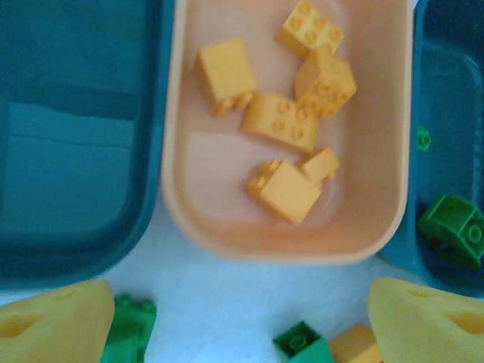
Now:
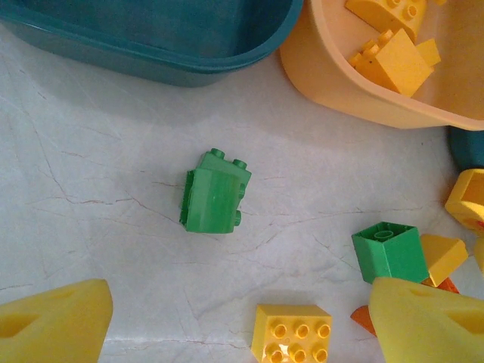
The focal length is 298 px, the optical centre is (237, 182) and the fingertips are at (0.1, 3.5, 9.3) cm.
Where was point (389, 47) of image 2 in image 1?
[273, 181]
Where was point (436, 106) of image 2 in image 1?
[340, 214]
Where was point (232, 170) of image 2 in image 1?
[137, 317]
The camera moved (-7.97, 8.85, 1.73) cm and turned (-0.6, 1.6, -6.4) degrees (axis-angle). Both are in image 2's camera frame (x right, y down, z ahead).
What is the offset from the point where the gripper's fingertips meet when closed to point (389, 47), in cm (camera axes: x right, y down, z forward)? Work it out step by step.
In image 1: (273, 181)
Lens distortion: small
With the camera's turn undone = (273, 181) rotated by (0.6, -1.6, 6.4) degrees = (265, 181)
Shift in y = 181 - 47 = 134 px
Pixels from centre = 181 - 182 = -1 px
Depth = (focal length * move down - pixels from centre * move ahead) / shift = (298 * 8.85 - (-1) * 1.73) / 134 = (2637.3 - (-1.73)) / 134 = 2639.03 / 134 = 19.7 cm
Right of the camera ~ 10.2 cm
Down from the camera ~ -9.1 cm
Offset = (right, down, depth) - fingertips = (10.2, -9.1, 19.7) - (0.1, 3.5, 9.3) = (10.1, -12.6, 10.4) cm
Would the fingertips close on that exact spot? no
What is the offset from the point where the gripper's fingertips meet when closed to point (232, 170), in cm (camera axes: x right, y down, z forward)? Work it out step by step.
In image 1: (137, 317)
Lens distortion: small
With the camera's turn undone = (137, 317) rotated by (0.6, -1.6, 6.4) degrees = (114, 302)
Shift in y = 302 - 170 = 132 px
Pixels from centre = 302 - 182 = 120 px
Depth = (focal length * move down - pixels from centre * move ahead) / shift = (298 * 8.85 - 120 * 1.73) / 132 = (2637.3 - 207.6) / 132 = 2429.7 / 132 = 18.4 cm
Right of the camera = (x - centre x) * depth / focal length = (232 - 237) * 18.4 / 298 = -0.3 cm
Down from the camera = (y - centre y) * depth / focal length = (170 - 182) * 18.4 / 298 = -0.7 cm
Offset = (right, down, depth) - fingertips = (-0.3, -0.7, 18.4) - (0.1, 3.5, 9.3) = (-0.4, -4.2, 9.1) cm
Would the fingertips close on that exact spot? no
